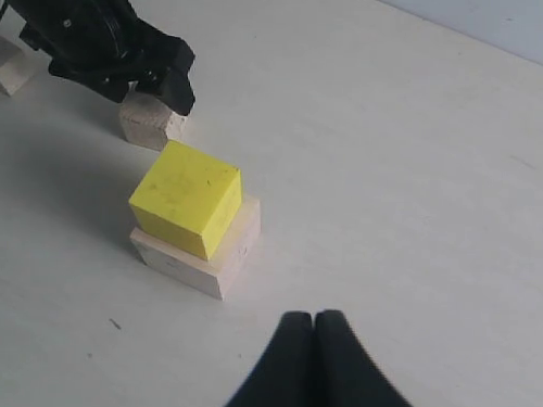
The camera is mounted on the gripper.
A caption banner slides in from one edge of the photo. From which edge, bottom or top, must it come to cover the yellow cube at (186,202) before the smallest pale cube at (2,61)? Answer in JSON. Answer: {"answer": "bottom"}
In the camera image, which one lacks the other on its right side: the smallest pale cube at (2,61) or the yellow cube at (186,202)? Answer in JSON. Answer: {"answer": "the yellow cube"}
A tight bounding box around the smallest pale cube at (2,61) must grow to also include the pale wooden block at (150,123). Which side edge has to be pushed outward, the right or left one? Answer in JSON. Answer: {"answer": "right"}
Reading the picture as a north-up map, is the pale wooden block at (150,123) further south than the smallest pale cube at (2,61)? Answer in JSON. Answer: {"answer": "yes"}
